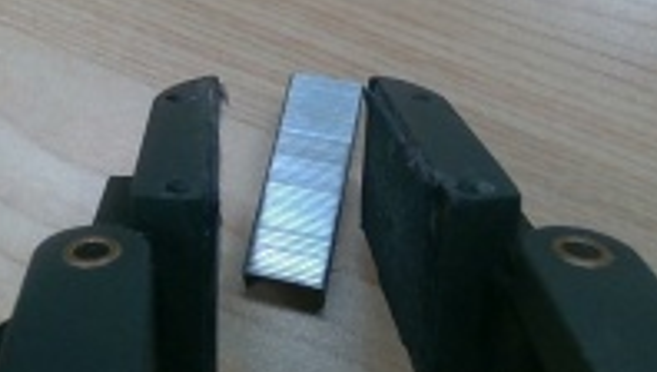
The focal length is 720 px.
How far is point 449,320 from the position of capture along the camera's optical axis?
0.254 ft

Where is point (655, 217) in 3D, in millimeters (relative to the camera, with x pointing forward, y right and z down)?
(123, 51, 5)

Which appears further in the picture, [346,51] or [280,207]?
[346,51]

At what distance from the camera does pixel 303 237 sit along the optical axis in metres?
0.111

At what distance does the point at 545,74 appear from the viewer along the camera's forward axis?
0.134 m

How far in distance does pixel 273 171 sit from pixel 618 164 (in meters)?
0.058

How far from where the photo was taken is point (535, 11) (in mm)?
140

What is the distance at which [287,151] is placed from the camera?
11.7 centimetres

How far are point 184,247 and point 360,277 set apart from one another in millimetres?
47

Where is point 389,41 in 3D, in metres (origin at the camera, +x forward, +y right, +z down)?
(0.136, 0.011, -0.027)

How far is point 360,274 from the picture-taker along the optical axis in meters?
0.117

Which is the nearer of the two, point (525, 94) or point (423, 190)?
point (423, 190)

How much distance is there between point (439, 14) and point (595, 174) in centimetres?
4.0

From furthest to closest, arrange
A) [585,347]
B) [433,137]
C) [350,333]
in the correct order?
[350,333], [433,137], [585,347]

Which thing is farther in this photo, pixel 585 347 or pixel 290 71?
pixel 290 71

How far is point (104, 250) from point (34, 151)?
0.064 m

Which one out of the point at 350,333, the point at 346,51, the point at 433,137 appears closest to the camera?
the point at 433,137

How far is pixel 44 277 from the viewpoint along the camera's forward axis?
0.211 ft

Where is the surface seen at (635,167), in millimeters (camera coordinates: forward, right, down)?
(127, 50, -3)

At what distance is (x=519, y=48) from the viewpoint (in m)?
0.136

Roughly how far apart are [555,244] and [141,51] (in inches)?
3.50

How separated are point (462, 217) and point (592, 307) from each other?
0.046ft

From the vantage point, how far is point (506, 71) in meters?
0.134
